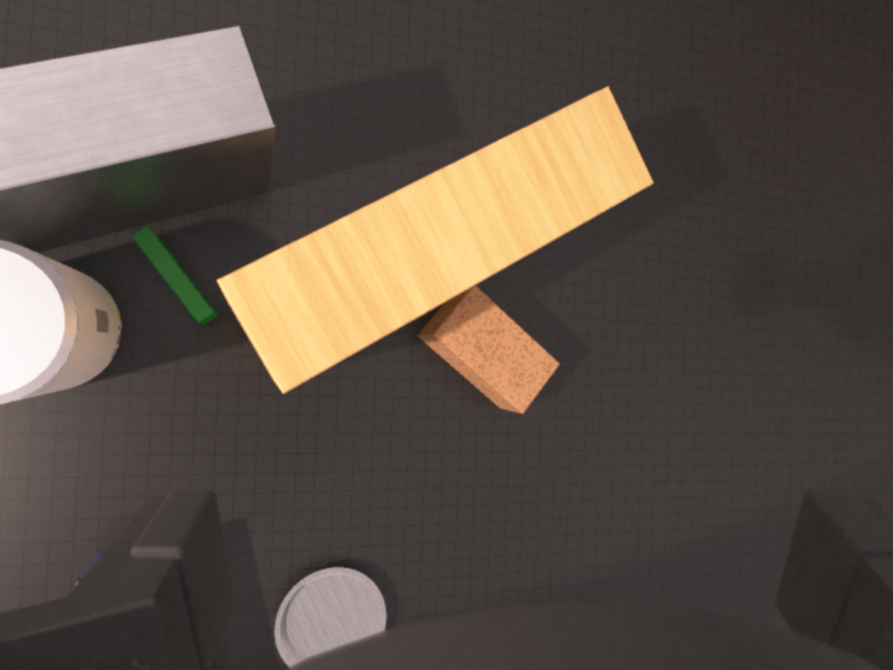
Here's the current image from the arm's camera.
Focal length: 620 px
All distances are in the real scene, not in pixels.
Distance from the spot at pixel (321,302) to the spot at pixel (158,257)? 5.0 inches.
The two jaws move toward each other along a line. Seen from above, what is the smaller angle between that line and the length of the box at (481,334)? 40°.
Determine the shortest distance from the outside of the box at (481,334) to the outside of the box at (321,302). 0.3 inches.
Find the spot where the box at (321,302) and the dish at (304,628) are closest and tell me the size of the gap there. 5.1 inches.
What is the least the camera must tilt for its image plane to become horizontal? 18°.
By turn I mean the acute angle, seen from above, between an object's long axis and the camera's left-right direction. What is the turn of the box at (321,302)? 29°.
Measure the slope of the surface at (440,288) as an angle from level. 0°.
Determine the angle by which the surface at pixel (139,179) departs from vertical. 0°.
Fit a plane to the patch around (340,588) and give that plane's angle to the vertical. 90°.
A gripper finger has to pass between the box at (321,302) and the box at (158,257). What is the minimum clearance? 0.4 inches.
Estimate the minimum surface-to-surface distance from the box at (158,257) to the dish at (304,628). 7.0 inches.
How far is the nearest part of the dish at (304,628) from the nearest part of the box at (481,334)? 5.9 inches.
